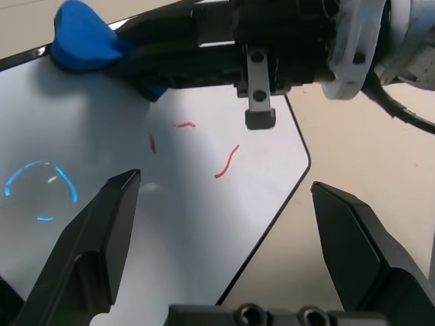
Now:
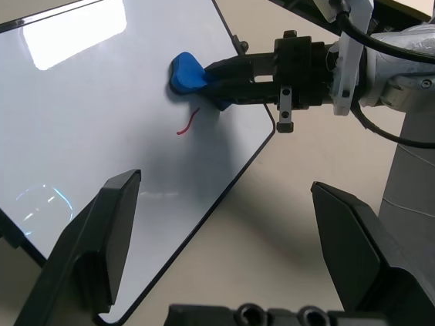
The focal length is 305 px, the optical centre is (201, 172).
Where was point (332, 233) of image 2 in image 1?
on the gripper
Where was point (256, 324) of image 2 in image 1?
on the gripper
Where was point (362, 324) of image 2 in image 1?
on the gripper
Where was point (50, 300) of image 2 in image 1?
on the gripper
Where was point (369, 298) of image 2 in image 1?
on the gripper
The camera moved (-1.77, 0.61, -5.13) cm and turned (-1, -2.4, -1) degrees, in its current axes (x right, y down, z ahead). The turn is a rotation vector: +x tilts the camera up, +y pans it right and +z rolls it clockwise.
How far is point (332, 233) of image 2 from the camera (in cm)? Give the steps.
In image 1: it moves with the camera, so can't triangulate
Estimated depth: about 10.8 cm
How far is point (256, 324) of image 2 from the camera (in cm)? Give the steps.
In image 1: it moves with the camera, so can't triangulate
Estimated depth: about 5.8 cm
